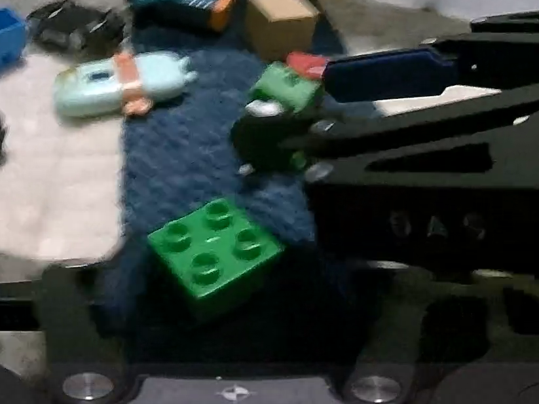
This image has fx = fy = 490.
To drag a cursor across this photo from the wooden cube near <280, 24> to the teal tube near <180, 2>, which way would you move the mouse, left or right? left
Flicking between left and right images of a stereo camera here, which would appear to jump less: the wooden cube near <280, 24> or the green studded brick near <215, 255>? the wooden cube
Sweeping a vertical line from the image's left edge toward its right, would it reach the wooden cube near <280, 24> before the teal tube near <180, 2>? no
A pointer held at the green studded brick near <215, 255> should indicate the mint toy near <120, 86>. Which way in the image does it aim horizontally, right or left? left
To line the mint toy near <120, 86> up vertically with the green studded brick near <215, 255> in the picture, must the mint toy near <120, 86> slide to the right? yes
